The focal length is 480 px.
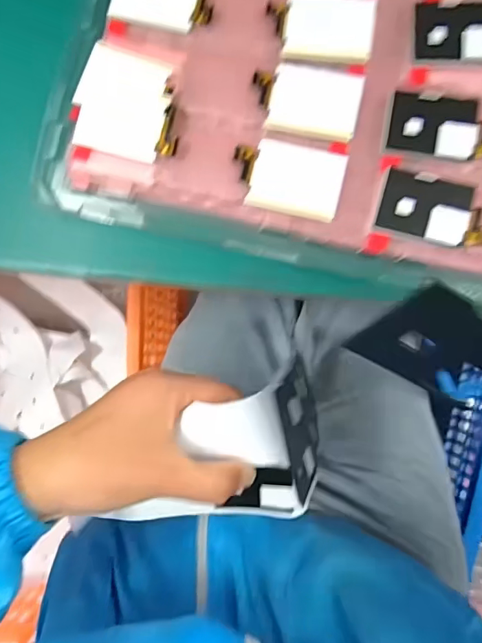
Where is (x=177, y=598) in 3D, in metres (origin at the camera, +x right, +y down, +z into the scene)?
(-0.044, 0.192, 0.334)

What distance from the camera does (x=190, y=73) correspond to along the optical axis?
0.264 meters

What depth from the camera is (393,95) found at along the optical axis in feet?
0.827

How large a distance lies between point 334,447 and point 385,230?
0.866ft

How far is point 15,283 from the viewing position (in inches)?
32.88

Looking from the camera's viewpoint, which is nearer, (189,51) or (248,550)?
(189,51)

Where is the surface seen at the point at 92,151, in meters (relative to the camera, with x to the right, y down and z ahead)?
(-0.082, -0.094, 0.265)

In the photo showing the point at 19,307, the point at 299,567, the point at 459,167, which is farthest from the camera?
the point at 19,307

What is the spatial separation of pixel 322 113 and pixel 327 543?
28.8 cm

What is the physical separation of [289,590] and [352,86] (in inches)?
12.49

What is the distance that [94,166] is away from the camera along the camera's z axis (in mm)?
265

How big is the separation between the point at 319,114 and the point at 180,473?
201 mm

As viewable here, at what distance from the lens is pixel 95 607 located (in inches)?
13.79

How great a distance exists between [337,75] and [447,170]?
0.078 metres

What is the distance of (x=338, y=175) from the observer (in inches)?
9.94

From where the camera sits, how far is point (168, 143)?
25.7cm

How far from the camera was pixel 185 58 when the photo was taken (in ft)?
0.869

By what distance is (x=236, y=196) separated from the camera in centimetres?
25.8

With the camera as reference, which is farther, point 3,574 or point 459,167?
point 459,167

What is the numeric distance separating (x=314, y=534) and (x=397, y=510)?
0.328ft

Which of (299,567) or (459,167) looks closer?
(459,167)

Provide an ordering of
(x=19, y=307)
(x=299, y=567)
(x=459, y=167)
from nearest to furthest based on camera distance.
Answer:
(x=459, y=167) → (x=299, y=567) → (x=19, y=307)

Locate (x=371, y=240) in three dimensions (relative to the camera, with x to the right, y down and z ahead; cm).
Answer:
(6.9, -4.3, 25.4)
